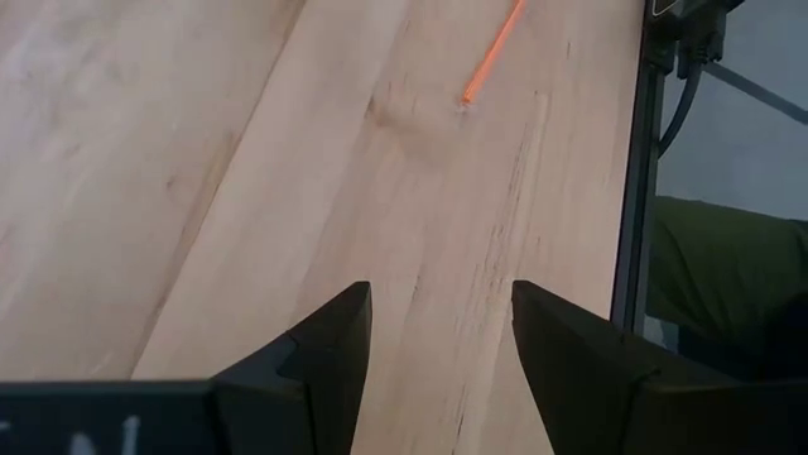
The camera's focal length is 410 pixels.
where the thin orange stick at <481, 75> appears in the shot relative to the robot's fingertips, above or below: above
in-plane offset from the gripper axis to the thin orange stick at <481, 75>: right by 0.030m; up by 0.059m
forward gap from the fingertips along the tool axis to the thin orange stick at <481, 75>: 0.143m
